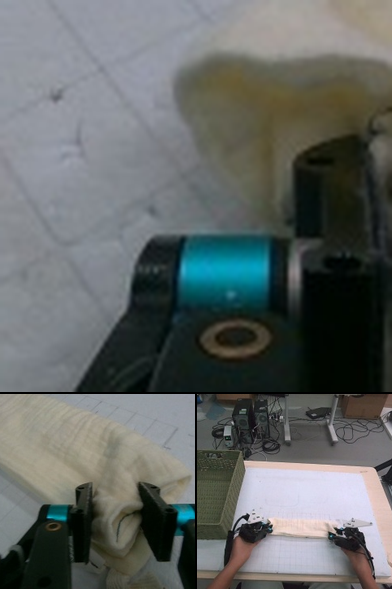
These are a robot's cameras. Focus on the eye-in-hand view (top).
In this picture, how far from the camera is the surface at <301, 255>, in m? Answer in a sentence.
The distance from the camera to the surface at <301, 255> comes out to 0.081 m.
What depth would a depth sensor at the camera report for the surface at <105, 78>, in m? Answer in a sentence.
The estimated depth of the surface at <105, 78> from the camera is 0.136 m.
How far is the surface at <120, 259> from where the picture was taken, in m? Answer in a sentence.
The distance from the camera to the surface at <120, 259> is 0.120 m.
